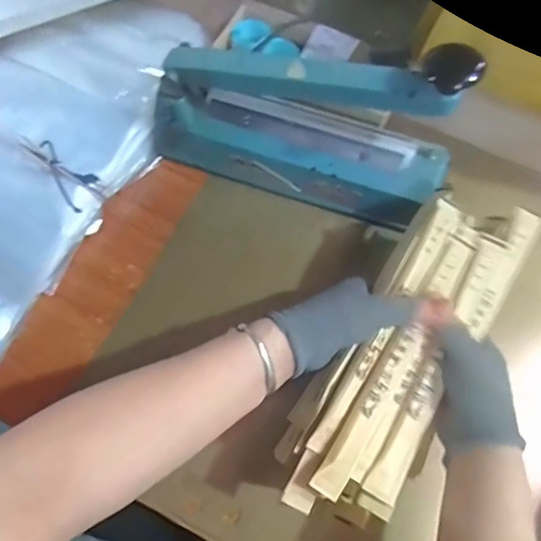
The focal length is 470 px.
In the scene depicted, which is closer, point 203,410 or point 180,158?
point 203,410

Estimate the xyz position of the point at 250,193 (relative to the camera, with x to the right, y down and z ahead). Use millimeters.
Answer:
(-25, -100, 609)

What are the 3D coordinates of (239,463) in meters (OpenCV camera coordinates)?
(-0.028, 0.177, 0.428)

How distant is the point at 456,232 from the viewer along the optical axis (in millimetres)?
415

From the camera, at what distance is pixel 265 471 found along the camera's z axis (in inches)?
16.74

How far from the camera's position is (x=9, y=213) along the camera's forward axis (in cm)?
46.2

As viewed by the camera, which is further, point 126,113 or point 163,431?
point 126,113

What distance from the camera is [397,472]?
1.152 ft

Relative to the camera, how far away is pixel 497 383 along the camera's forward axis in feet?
1.22

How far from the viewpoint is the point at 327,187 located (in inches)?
19.16

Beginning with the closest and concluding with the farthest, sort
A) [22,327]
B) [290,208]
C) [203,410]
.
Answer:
[203,410] < [22,327] < [290,208]

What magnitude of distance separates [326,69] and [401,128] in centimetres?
20.0

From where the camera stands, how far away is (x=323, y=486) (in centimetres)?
33.6

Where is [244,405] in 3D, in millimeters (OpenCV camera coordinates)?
(-19, 99, 342)

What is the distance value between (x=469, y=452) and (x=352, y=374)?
10.2 centimetres

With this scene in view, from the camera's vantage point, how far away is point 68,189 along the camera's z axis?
1.512 feet

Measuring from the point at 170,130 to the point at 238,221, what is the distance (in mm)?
156

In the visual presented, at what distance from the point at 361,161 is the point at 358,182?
0.02 meters

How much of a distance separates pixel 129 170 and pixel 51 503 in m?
0.34

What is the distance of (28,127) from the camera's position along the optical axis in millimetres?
489

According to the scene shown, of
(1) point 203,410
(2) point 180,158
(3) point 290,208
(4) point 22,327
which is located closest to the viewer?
(1) point 203,410

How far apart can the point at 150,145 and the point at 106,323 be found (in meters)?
0.20

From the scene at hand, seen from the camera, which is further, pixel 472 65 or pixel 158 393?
pixel 472 65
